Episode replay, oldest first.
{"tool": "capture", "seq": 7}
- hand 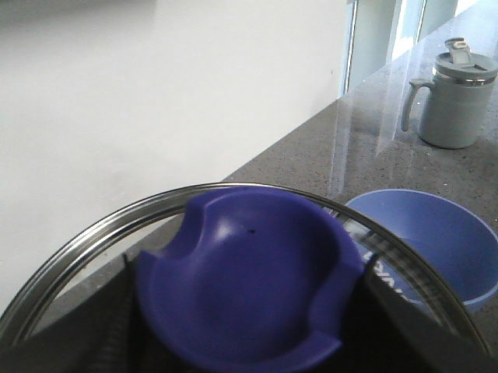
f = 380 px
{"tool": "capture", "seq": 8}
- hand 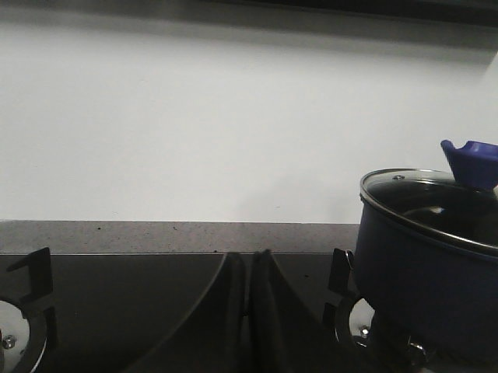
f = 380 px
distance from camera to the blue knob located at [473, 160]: 0.28 meters
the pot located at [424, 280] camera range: 0.27 meters
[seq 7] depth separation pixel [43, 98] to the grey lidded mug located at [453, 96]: 0.24 meters
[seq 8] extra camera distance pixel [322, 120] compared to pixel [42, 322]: 0.21 meters
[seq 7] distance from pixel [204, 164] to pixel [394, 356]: 0.44 meters
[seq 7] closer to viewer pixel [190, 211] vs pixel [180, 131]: pixel [190, 211]
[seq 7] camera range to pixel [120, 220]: 0.20 meters
